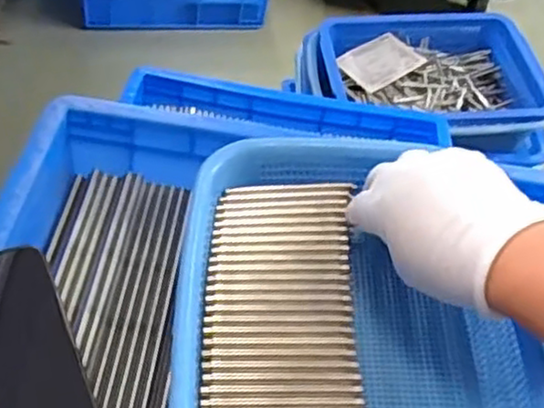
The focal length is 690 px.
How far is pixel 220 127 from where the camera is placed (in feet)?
1.738

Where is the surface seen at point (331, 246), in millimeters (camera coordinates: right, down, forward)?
(40, 29, 482)

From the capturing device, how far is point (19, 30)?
1.388 m

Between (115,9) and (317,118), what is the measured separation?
2.282 ft

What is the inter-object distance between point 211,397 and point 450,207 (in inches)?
6.76

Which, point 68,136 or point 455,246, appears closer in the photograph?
point 455,246

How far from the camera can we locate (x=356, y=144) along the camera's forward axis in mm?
495

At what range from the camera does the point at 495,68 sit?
110.3cm

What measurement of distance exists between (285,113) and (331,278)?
0.458 m

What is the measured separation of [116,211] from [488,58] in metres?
0.779

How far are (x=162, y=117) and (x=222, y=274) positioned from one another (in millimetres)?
141

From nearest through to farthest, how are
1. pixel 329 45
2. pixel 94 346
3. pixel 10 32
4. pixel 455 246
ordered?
pixel 455 246, pixel 94 346, pixel 329 45, pixel 10 32

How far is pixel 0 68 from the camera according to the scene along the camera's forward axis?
1.350 metres

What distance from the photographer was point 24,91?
1367 mm

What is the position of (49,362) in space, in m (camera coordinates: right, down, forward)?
(-0.118, 0.084, 0.360)

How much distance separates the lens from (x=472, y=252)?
0.384 metres

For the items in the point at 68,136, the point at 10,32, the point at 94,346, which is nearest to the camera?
the point at 94,346

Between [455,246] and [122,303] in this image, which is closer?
[455,246]

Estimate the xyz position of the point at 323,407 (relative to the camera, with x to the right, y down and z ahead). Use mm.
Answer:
(29, 115, 399)

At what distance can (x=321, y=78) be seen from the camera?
39.51 inches

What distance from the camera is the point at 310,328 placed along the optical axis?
43.8cm

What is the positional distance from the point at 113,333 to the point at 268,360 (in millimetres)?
116
